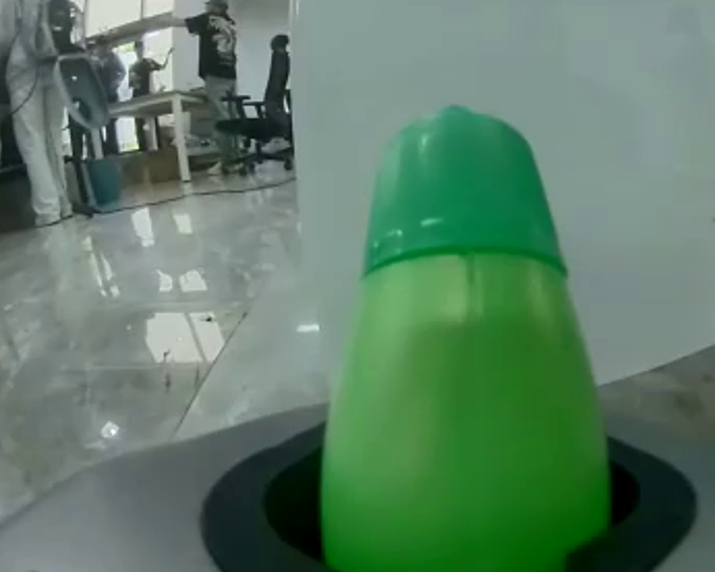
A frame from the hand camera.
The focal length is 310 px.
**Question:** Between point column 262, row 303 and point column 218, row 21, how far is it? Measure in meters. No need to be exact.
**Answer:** 3.2 m

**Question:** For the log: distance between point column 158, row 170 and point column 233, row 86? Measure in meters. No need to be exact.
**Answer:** 1.1 m

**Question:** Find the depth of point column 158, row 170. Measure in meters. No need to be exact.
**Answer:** 2.9 m

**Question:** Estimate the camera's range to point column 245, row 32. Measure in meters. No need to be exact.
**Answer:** 4.3 m

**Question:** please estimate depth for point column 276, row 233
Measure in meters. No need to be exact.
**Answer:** 0.9 m

